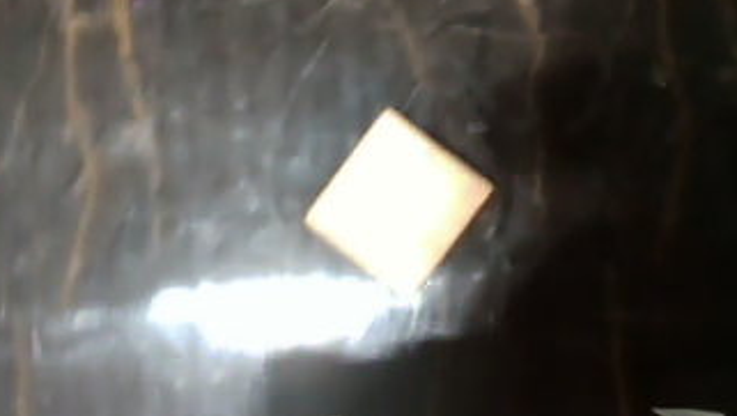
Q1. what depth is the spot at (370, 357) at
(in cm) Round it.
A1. Roughly 26 cm

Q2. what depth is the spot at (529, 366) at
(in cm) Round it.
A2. Roughly 26 cm

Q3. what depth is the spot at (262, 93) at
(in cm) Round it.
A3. Roughly 26 cm

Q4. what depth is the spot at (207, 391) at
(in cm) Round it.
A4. Roughly 26 cm

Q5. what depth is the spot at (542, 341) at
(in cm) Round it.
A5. Roughly 26 cm

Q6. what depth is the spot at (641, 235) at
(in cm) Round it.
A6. Roughly 26 cm

